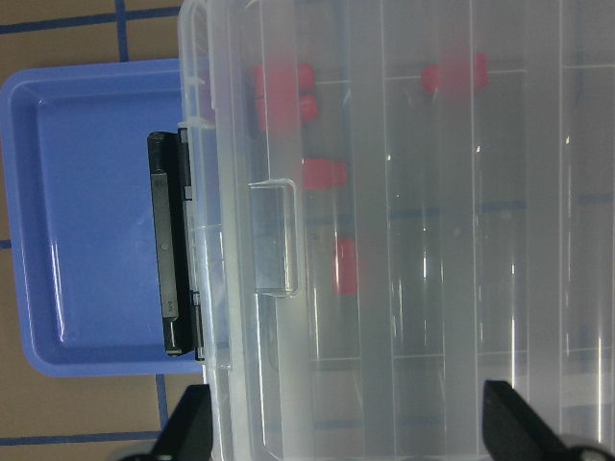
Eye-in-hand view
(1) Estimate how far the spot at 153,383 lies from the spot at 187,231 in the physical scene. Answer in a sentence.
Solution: It comes to 26.2 centimeters.
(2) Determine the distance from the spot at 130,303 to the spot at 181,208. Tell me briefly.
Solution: Approximately 21.4 centimeters.
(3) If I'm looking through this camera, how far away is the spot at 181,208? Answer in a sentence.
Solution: That's 34.5 centimeters.
